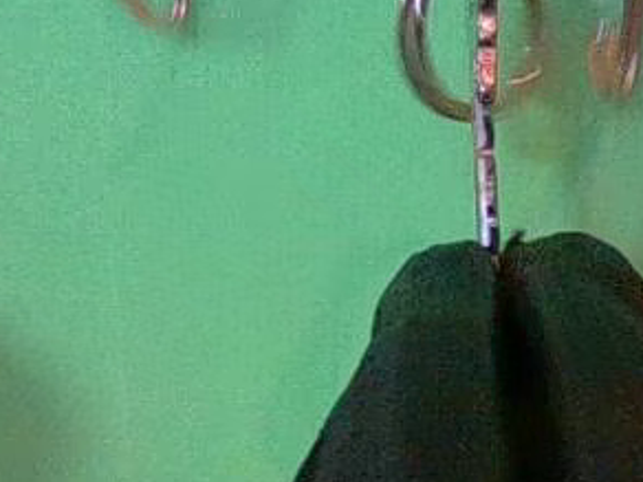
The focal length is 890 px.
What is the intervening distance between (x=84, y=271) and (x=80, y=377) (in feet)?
0.109

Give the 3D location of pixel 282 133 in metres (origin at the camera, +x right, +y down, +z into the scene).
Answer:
(-0.007, -0.022, 0.178)

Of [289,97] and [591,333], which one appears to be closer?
[591,333]

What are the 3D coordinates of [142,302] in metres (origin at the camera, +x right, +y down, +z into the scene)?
(-0.042, 0.014, 0.222)

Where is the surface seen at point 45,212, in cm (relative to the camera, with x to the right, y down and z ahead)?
(-6.9, -0.8, 23.3)

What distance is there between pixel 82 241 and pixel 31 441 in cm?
7.9

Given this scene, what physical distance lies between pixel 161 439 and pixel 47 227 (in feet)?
0.200

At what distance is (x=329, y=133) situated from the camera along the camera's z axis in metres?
0.171

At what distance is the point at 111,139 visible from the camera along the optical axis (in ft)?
0.685

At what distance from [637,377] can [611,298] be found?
0.014 metres

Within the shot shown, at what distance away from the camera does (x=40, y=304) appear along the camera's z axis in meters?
0.248

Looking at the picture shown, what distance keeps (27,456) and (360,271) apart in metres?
0.150

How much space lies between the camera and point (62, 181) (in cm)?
22.4

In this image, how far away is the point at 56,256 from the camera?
0.236m

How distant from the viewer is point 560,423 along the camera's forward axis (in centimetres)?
6.8

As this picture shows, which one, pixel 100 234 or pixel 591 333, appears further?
pixel 100 234

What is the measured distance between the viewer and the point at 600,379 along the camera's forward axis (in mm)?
70

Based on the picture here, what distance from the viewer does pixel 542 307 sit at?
0.271 ft

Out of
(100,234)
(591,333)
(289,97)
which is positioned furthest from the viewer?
(100,234)

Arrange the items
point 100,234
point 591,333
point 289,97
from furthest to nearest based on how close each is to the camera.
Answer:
point 100,234, point 289,97, point 591,333

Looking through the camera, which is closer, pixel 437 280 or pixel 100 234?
pixel 437 280

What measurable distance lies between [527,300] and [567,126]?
2.48 inches

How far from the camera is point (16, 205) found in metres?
0.239
